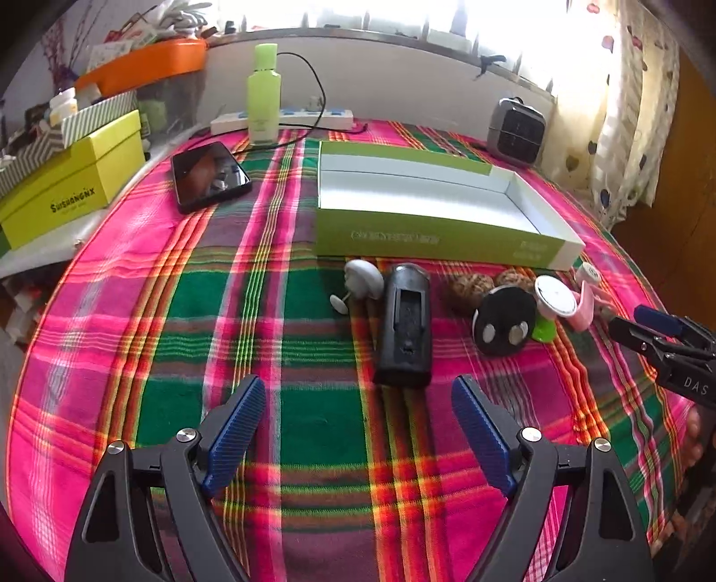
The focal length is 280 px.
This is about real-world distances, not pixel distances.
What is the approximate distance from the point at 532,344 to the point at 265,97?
1.326 ft

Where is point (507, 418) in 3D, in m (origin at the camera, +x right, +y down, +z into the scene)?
(0.050, 0.038, 0.077)

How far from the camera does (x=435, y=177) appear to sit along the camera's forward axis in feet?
0.934

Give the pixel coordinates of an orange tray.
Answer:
(143, 67)

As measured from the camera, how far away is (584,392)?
0.131 metres

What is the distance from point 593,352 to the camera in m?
0.155

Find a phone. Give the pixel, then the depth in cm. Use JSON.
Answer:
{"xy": [208, 175], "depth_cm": 23.5}

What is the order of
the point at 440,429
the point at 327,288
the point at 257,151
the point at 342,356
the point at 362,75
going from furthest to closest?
the point at 362,75
the point at 257,151
the point at 327,288
the point at 342,356
the point at 440,429

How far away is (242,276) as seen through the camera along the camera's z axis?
0.164 m

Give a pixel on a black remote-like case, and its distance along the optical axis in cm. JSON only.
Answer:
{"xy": [405, 325], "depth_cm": 12.8}

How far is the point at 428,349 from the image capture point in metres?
0.122

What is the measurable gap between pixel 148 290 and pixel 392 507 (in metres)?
0.190

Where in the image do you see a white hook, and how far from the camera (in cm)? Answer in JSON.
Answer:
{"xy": [360, 280], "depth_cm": 14.6}

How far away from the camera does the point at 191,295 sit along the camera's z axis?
0.149 meters

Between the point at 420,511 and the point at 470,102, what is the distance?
31.46 inches

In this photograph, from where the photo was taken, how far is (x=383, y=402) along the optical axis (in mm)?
123

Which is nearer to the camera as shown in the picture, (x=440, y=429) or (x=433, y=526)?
(x=433, y=526)

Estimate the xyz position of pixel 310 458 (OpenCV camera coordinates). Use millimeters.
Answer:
(-20, 65, 103)

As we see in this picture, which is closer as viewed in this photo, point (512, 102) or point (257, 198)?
point (257, 198)

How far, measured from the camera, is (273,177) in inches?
10.16

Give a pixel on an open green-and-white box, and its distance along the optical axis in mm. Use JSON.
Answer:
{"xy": [430, 206], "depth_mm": 245}

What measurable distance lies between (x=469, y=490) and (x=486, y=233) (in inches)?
6.33

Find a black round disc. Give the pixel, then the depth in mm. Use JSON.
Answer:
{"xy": [504, 320], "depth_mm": 138}
